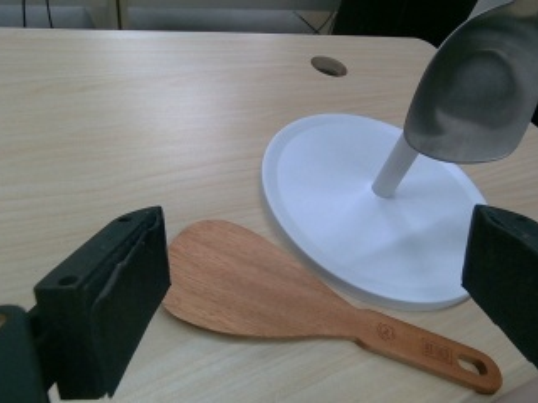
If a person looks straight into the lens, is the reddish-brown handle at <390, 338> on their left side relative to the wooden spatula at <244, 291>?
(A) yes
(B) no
A
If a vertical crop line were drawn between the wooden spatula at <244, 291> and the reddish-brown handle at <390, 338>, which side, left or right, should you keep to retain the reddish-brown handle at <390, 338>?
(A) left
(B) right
B
